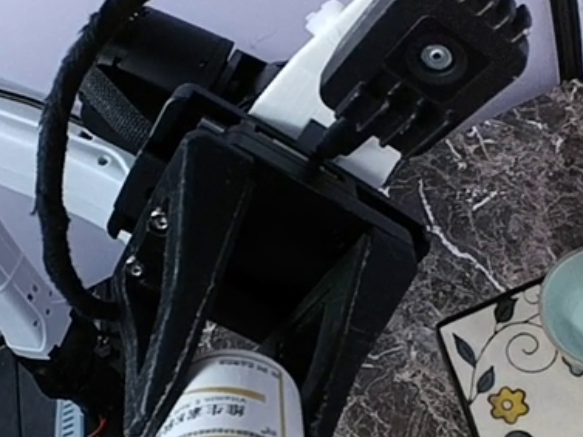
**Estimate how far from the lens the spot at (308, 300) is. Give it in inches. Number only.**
6.7

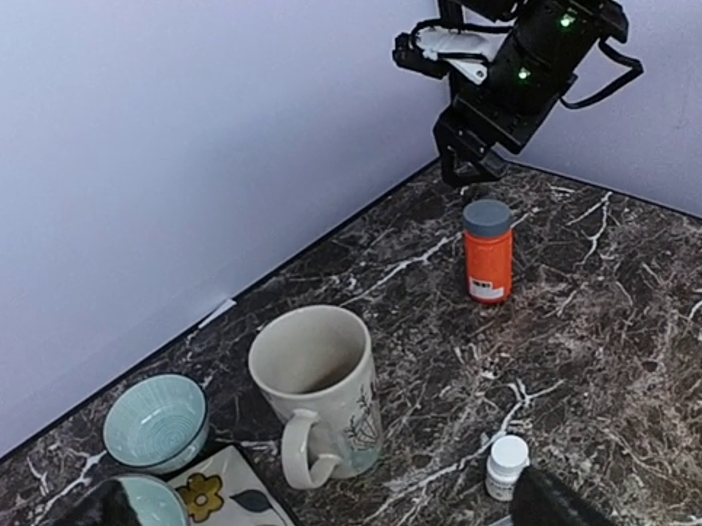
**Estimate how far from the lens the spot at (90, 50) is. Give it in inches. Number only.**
17.2

